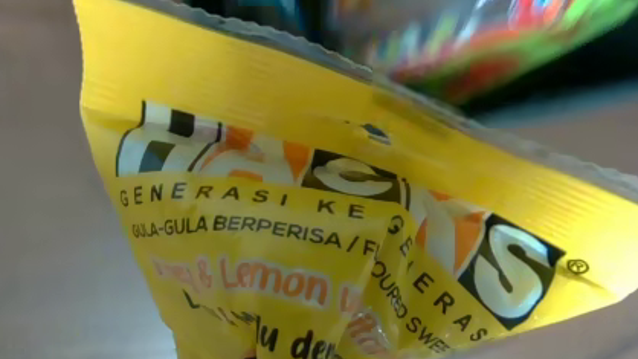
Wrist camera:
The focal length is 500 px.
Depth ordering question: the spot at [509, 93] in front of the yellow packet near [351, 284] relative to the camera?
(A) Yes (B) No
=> B
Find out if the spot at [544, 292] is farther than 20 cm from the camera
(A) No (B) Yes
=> A
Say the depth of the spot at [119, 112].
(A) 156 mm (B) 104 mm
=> B
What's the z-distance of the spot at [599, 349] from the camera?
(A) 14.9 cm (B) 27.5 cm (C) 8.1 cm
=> B
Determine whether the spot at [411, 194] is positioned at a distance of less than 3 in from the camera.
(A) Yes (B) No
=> B
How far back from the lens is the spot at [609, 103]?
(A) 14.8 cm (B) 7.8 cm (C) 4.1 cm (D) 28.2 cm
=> D
